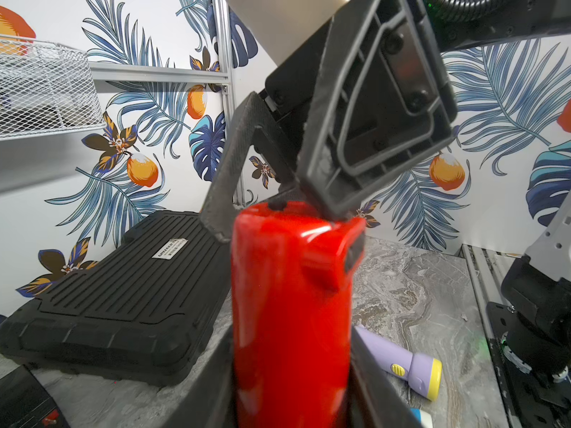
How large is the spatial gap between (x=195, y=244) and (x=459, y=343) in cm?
49.6

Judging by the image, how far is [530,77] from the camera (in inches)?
17.23

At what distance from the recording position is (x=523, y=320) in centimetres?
32.8

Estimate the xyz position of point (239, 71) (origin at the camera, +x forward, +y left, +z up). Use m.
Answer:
(0.749, 0.144, 0.427)

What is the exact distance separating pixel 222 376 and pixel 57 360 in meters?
0.416

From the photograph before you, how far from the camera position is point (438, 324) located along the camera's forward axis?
0.417 metres

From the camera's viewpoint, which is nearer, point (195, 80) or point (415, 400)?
point (415, 400)

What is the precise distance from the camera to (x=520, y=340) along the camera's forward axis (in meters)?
0.333

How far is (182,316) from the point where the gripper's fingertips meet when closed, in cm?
30.1

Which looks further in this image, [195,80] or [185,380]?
[195,80]

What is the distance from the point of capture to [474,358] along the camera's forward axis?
0.364m

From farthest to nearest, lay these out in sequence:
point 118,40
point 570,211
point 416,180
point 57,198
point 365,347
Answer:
1. point 416,180
2. point 118,40
3. point 57,198
4. point 570,211
5. point 365,347

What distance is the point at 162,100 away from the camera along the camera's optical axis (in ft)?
1.992

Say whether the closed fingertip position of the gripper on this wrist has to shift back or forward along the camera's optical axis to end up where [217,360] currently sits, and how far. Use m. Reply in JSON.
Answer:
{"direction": "back", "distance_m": 0.018}

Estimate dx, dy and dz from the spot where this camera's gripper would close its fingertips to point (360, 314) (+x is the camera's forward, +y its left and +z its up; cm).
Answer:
(34.3, -13.4, -12.5)

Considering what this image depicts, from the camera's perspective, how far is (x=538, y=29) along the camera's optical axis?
14.3cm

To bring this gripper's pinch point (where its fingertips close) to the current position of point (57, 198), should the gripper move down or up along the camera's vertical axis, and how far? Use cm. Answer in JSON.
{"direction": "up", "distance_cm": 7.3}

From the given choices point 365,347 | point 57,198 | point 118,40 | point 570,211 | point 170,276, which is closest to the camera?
point 365,347

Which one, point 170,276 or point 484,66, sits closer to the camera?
point 170,276

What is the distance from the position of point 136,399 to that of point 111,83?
53.7 cm

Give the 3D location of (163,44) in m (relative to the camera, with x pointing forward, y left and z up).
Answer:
(0.575, 0.296, 0.387)

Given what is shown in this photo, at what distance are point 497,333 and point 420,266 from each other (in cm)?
17.8

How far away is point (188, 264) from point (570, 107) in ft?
2.522

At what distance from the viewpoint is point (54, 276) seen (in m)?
0.490

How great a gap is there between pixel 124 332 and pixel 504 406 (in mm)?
505

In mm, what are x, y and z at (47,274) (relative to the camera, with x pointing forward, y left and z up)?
(476, 451, -107)

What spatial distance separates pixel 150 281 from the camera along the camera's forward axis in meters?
0.408
